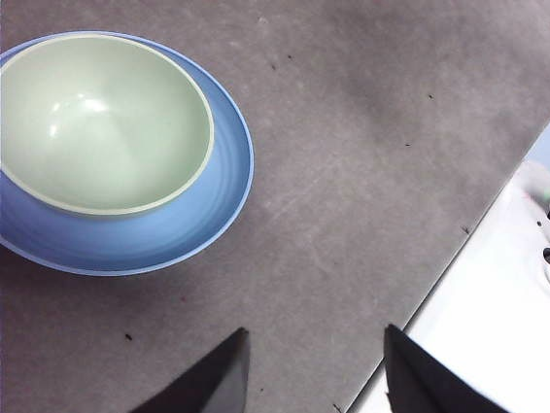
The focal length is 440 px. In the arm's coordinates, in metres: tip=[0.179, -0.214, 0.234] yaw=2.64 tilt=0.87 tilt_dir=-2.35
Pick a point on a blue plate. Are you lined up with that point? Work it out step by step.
Blue plate: pixel (61, 240)
Spot straight below the gripper: (224, 410)
Offset right in the picture ≈ -0.115 m
Offset up in the picture ≈ 0.094 m
Picture right, in the arm's axes = (cos(yaw), sin(yaw)) = (cos(2.64), sin(2.64)) = (-0.877, 0.481)
Picture up, in the arm's axes = (-sin(yaw), cos(yaw)) = (-0.481, -0.877)
Move = offset right * picture right + offset up * picture up = -0.115 * (-0.877, 0.481) + 0.094 * (-0.481, -0.877) = (0.056, -0.138) m
Target = tip + move = (0.179, -0.214) + (0.056, -0.138) = (0.235, -0.352) m
Length of the move = sqrt(0.056^2 + (-0.138)^2) = 0.149 m
Lined up (within 0.02 m)? 0.149 >= 0.02, so no
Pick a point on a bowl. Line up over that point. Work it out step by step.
Bowl: pixel (109, 123)
Spot straight below the gripper: (224, 410)
Offset right in the picture ≈ -0.110 m
Offset up in the picture ≈ 0.200 m
Picture right, in the arm's axes = (cos(yaw), sin(yaw)) = (cos(2.64), sin(2.64)) = (-0.877, 0.481)
Picture up, in the arm's axes = (-sin(yaw), cos(yaw)) = (-0.481, -0.877)
Move = offset right * picture right + offset up * picture up = -0.110 * (-0.877, 0.481) + 0.200 * (-0.481, -0.877) = (0.000, -0.228) m
Target = tip + move = (0.179, -0.214) + (0.000, -0.228) = (0.179, -0.442) m
Length of the move = sqrt(0.000^2 + (-0.228)^2) = 0.228 m
Lined up to begin with (within 0.02 m)? 0.228 >= 0.02, so no
